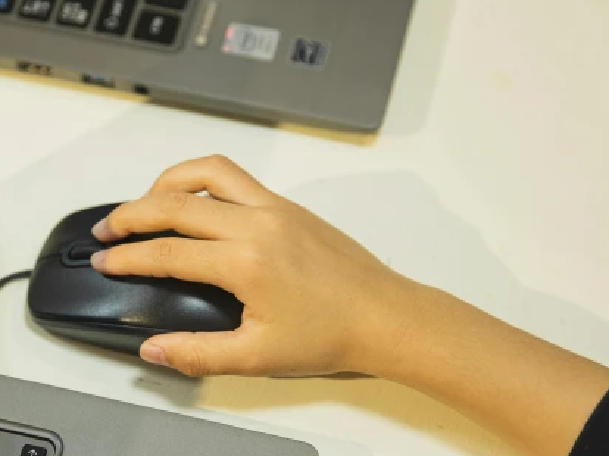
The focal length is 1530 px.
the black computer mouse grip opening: 2.2 inches
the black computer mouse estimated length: 3.3 inches
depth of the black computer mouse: 24.0 inches
